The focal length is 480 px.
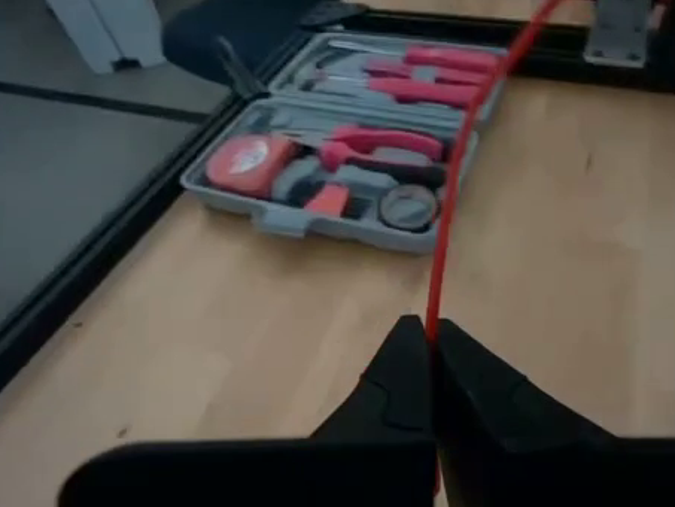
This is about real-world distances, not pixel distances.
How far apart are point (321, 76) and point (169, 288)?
24.5 centimetres

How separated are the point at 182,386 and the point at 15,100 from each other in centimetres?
246.5

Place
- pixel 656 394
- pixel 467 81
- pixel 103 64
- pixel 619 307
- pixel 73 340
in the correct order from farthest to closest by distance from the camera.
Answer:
pixel 103 64
pixel 467 81
pixel 73 340
pixel 619 307
pixel 656 394

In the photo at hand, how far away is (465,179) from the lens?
0.369 m

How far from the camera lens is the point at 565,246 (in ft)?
1.025

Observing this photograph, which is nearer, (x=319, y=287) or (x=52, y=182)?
(x=319, y=287)

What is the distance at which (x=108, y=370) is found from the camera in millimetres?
308

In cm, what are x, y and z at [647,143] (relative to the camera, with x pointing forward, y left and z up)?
(36.7, -25.3, 9.0)

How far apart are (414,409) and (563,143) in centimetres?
37.8

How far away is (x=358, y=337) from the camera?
0.961 ft

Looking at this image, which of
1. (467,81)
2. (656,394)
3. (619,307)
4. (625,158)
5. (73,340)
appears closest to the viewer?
(656,394)

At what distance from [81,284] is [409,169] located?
24.0cm

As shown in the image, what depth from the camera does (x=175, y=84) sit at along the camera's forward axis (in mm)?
2158

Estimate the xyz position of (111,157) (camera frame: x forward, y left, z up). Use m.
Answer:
(1.861, 0.821, 0.352)

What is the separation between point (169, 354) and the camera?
308 millimetres

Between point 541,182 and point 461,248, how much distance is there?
0.303ft

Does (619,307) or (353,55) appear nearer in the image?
(619,307)

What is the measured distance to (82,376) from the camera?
308mm

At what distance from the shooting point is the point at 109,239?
36.2 centimetres

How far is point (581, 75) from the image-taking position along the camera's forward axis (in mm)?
425

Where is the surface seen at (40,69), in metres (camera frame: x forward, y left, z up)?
(2.430, 1.388, 0.869)

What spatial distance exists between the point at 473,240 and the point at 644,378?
135mm
